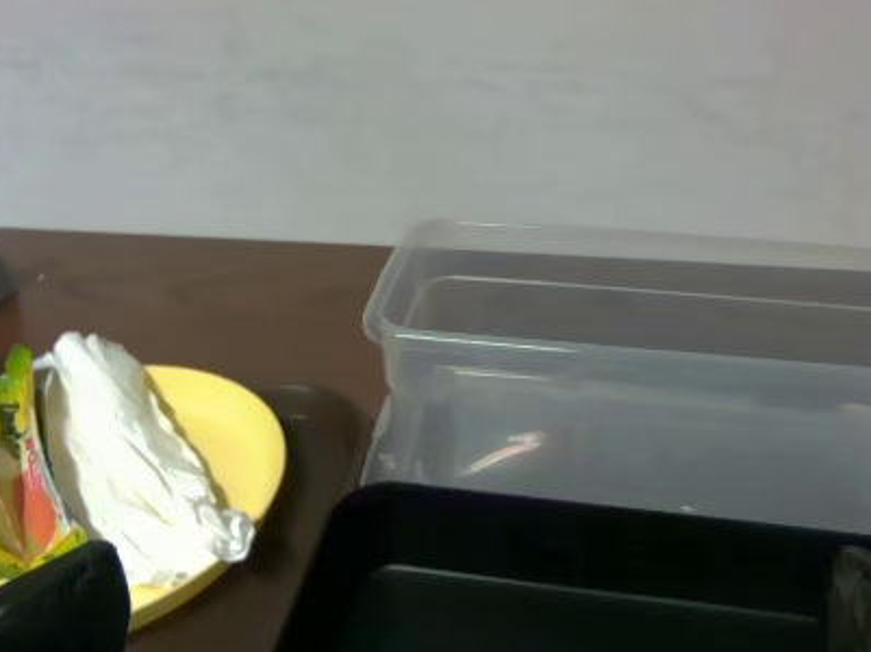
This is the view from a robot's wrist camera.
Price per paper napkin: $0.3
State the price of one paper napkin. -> One paper napkin costs $0.3.
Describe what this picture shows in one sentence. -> A yellow plate holding a crumpled white item and a colourful packet sits on a dark brown table beside a clear plastic container and a black tray, with a pale wall behind.
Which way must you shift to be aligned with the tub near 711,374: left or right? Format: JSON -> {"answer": "right"}
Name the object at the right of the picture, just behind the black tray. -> A clear plastic container
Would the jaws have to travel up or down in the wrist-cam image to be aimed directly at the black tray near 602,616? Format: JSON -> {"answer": "down"}
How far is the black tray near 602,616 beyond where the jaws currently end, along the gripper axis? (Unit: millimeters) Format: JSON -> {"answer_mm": 148}
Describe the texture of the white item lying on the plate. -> It is crumpled and wrinkled, with many folds.
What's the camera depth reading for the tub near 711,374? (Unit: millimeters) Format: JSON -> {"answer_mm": 278}
